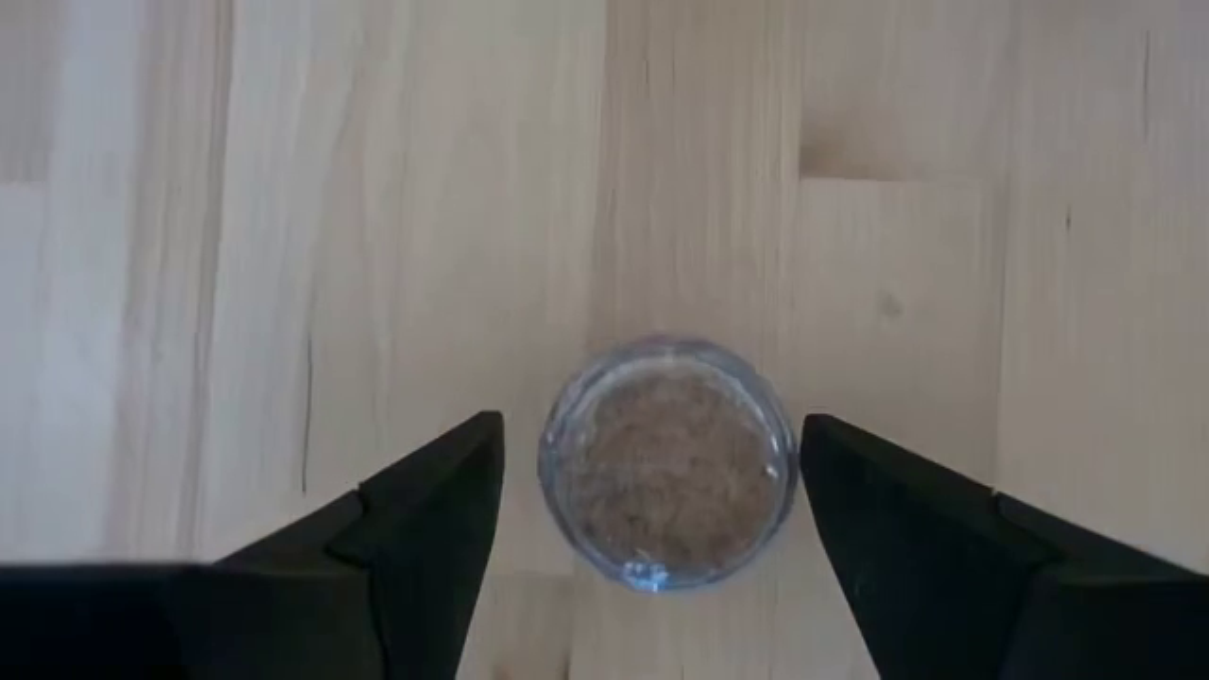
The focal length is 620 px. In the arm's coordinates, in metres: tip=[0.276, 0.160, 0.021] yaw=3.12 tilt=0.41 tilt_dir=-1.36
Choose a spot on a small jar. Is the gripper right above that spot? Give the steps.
Small jar: pixel (665, 459)
Going straight down, the gripper lands at: (660, 441)
Error right in the picture ≈ 0.000 m
Error up in the picture ≈ 0.000 m
Picture right, in the arm's axes = (cos(yaw), sin(yaw)) = (cos(3.12), sin(3.12)) = (-1.000, 0.022)
Picture up, in the arm's axes = (-sin(yaw), cos(yaw)) = (-0.022, -1.000)
Move = error right * picture right + error up * picture up = 0.000 * (-1.000, 0.022) + 0.000 * (-0.022, -1.000) = (0.000, 0.000) m
Target = tip + move = (0.276, 0.160) + (0.000, 0.000) = (0.276, 0.160) m
Distance to move = sqrt(0.000^2 + 0.000^2) = 0.000 m
Lined up (within 0.02 m)? 0.000 < 0.02, so yes
